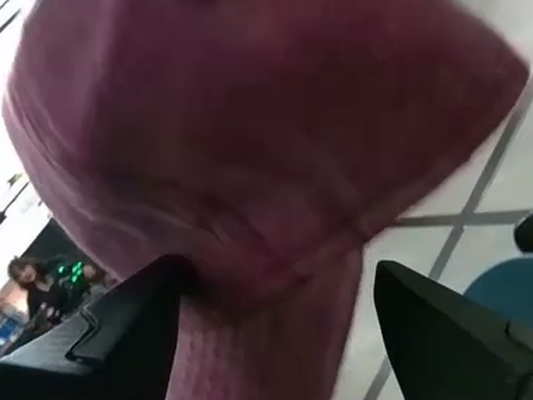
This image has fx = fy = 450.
In my own camera frame, to point at the maroon hat I have to go up.
